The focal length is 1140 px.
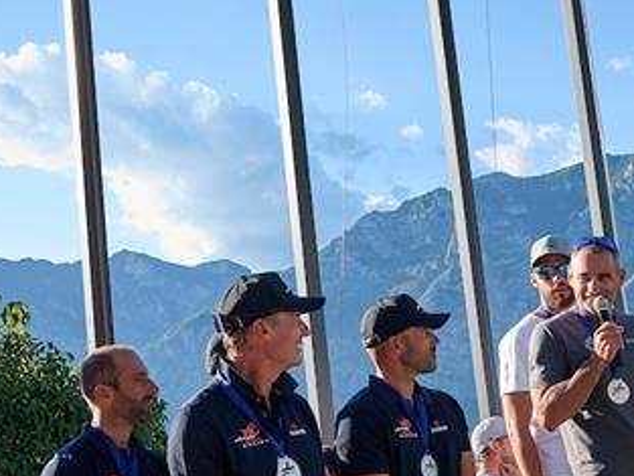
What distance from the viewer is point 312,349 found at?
6400 millimetres

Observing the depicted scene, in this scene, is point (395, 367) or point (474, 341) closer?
point (395, 367)

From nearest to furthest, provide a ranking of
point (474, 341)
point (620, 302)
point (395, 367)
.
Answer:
point (395, 367) → point (620, 302) → point (474, 341)

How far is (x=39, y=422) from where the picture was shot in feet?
43.0

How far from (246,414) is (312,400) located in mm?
3276

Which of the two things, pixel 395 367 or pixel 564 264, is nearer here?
pixel 395 367

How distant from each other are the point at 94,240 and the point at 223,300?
209 centimetres

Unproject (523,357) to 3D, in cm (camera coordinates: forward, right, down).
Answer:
(487, 89, 52)

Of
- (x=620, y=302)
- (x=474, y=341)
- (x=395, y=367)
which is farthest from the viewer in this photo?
(x=474, y=341)

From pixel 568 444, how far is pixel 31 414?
9640mm

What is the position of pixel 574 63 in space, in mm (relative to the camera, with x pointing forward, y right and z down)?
(8415, 1915, -1296)

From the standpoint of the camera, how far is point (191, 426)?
3.41 m

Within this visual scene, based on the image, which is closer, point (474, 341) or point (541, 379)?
point (541, 379)

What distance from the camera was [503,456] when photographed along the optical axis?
5.01 metres

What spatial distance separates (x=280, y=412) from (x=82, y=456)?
846 mm

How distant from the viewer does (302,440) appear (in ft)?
11.8

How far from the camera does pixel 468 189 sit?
751cm

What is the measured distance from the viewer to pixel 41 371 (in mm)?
13896

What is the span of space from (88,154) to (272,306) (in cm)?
234

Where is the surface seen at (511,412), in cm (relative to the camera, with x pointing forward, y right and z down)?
(467, 81, 72)

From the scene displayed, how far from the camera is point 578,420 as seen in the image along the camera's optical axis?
4439 mm

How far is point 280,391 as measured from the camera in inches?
146

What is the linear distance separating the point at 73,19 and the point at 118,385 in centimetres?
237
